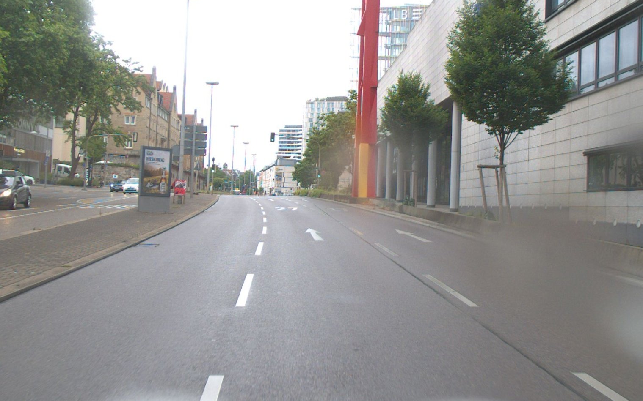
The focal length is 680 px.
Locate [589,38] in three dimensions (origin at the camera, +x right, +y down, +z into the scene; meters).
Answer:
(10.05, -5.79, 25.34)

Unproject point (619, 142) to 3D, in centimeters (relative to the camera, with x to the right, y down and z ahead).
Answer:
(984, -184, 2243)

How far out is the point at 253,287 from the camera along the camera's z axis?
10110 millimetres

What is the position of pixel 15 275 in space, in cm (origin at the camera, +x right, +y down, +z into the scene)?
(-451, 106, 1012)

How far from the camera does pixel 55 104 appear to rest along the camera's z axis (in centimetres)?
5589

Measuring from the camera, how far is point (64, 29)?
40835 mm

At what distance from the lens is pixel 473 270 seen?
12.4 metres

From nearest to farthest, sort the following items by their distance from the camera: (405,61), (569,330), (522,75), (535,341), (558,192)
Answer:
(535,341)
(569,330)
(522,75)
(558,192)
(405,61)

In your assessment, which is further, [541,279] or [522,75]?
[522,75]

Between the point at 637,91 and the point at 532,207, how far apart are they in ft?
31.2

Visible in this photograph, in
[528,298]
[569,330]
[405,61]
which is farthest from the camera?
[405,61]

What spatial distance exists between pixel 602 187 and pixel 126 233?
16071 mm

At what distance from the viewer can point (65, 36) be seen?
1571 inches

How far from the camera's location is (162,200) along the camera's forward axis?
28.5 meters

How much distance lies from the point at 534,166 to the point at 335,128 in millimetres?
35723

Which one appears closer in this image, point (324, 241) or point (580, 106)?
point (324, 241)

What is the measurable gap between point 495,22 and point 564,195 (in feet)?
29.0

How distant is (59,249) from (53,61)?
2958 centimetres

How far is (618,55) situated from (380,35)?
29156mm

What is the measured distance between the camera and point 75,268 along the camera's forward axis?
11.3m

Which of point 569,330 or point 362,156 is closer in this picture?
point 569,330

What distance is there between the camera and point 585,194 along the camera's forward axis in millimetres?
24964

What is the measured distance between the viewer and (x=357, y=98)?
54.0 metres
